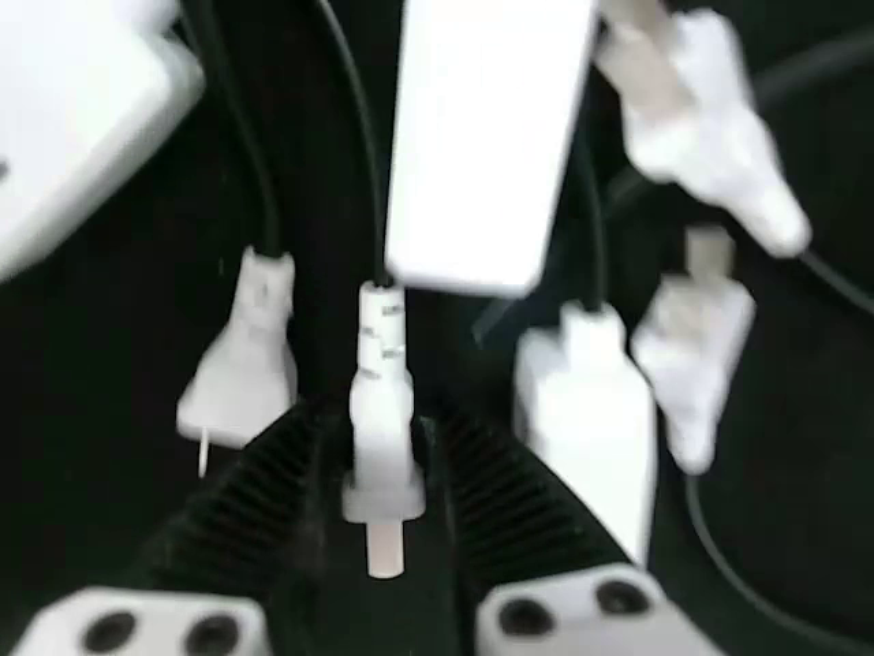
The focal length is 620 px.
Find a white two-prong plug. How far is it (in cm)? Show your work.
Location: (241, 390)
Edge pixels: (208, 349), (296, 388)
Apparent size = sqrt((296 - 208)^2 + (388 - 349)^2) = 96 px
Real size ≈ 1.9 cm
Depth = focal length * real size / apparent size = 620 * 1.9 / 96 = 12.3 cm
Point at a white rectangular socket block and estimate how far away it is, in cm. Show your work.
Location: (493, 69)
Edge pixels: (395, 135), (566, 149)
Apparent size = sqrt((566 - 395)^2 + (149 - 135)^2) = 172 px
Real size ≈ 2.3 cm
Depth = focal length * real size / apparent size = 620 * 2.3 / 172 = 8.3 cm
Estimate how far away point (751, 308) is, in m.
0.121
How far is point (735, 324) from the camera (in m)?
0.113
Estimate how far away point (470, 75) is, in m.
0.079
